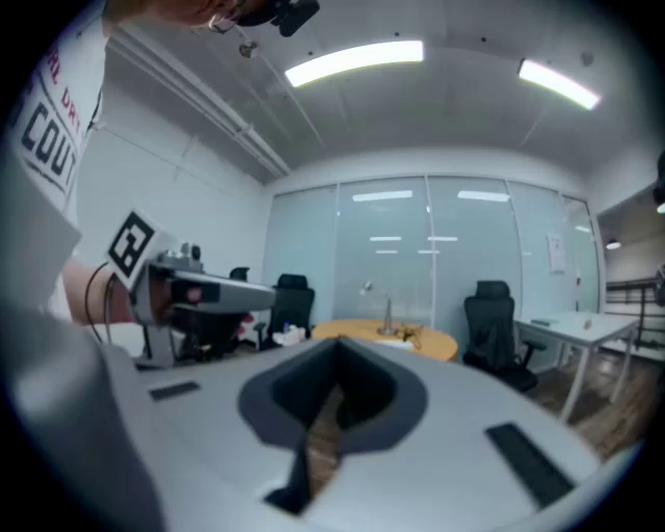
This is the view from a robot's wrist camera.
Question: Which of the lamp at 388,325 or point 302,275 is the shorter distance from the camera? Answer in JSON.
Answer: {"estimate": "lamp at 388,325"}

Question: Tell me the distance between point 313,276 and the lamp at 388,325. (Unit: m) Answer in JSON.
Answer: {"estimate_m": 1.08}

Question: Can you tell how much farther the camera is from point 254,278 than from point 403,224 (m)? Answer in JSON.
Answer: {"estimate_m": 0.51}

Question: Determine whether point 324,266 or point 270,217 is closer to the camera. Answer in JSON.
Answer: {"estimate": "point 324,266"}

